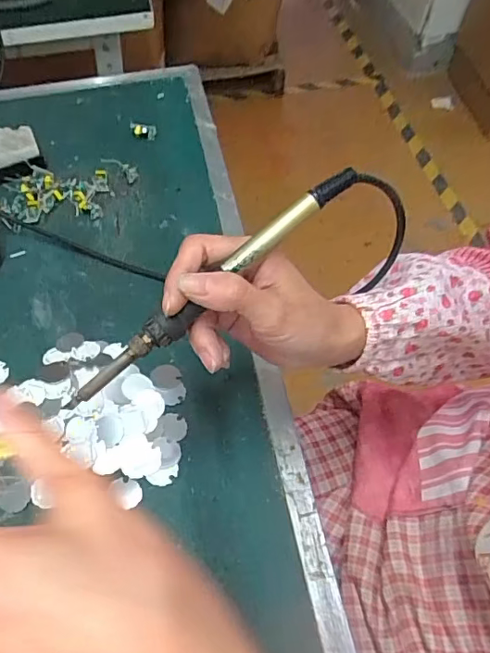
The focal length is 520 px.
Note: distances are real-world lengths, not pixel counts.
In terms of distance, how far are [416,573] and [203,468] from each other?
184 mm

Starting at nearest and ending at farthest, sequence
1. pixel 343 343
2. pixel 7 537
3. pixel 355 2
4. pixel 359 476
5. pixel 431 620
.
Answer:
pixel 7 537 → pixel 343 343 → pixel 431 620 → pixel 359 476 → pixel 355 2

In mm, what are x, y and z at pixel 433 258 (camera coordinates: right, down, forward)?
(126, -43, 395)

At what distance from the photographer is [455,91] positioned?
207.6cm

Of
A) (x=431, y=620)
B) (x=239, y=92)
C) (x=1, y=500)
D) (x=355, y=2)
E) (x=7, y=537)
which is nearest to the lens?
(x=7, y=537)

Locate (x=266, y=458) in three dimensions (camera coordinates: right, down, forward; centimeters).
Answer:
(1.4, 10.0, 38.4)

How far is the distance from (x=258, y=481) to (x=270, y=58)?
80.74 inches

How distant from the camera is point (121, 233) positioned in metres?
0.520

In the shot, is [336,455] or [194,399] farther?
[336,455]

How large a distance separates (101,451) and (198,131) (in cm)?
40.4

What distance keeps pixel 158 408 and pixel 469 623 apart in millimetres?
265

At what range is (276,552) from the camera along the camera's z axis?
340 millimetres

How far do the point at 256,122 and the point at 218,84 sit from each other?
0.193 m

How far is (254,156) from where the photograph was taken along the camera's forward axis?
5.970 ft

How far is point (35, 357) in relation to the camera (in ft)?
1.367

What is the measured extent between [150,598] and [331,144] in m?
1.953

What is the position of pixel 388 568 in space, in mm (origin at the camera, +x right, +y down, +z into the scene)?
(108, 190, 410)

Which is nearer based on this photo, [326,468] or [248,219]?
[326,468]

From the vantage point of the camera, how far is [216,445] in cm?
38.7

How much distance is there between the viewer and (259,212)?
5.616 feet

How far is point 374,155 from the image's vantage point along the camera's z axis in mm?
1922

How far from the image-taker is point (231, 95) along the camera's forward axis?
1994 mm
